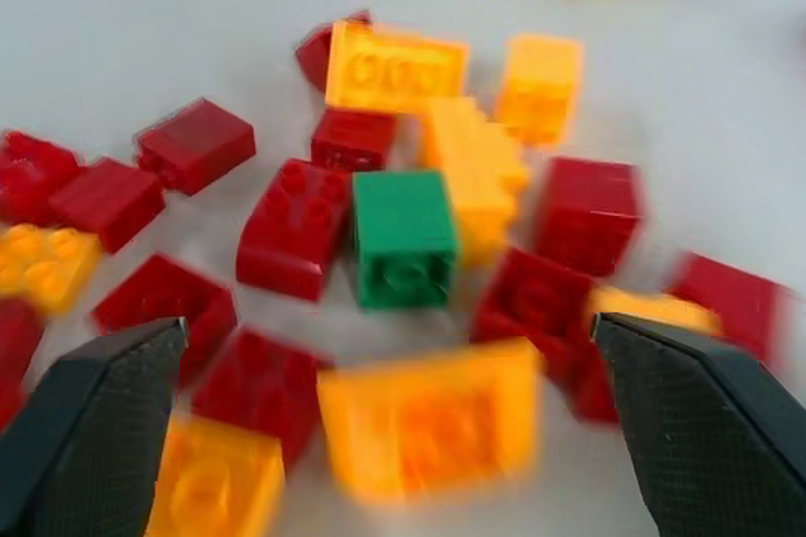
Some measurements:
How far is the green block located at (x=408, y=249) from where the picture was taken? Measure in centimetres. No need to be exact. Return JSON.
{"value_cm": 17}
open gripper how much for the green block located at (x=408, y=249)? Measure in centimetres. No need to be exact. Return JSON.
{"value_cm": 3}
